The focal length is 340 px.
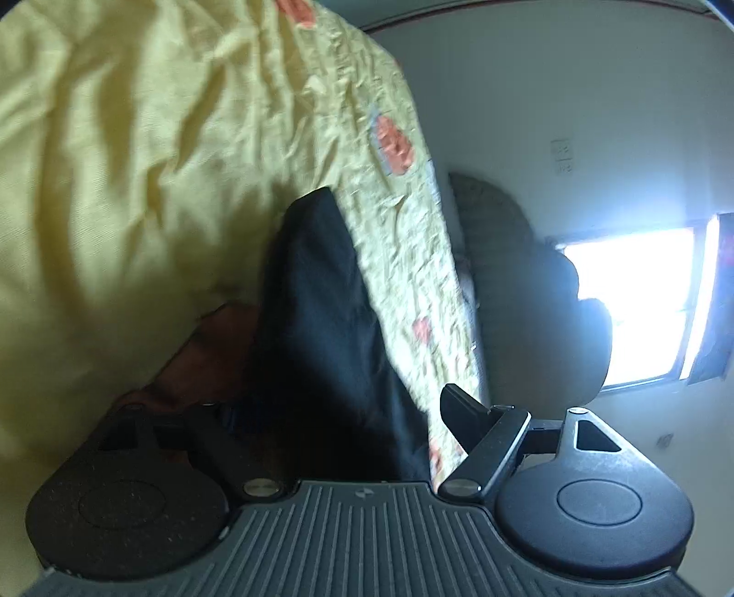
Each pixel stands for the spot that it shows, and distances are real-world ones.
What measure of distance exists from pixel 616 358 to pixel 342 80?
7.018 ft

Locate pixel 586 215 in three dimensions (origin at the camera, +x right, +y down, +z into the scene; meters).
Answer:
(1.022, -0.422, 1.281)

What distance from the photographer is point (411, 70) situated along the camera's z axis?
1.186m

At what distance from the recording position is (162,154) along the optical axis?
10.5 cm

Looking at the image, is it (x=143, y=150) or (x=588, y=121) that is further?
(x=588, y=121)

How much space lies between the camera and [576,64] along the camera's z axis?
0.951m

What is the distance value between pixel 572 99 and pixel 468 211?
72.9 cm

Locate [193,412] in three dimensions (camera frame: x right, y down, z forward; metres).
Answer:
(-0.050, 0.031, 0.089)

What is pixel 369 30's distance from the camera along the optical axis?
111.6 cm

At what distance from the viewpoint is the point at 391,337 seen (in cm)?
34.8

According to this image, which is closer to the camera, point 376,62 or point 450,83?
point 376,62

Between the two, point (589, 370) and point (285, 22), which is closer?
point (285, 22)

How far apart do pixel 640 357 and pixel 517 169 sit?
1417 mm

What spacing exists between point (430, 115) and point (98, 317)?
1488mm

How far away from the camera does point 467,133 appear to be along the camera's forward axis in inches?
49.97

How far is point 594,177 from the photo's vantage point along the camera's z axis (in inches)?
46.78

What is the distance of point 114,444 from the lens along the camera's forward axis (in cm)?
6.7

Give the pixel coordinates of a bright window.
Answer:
(642,299)
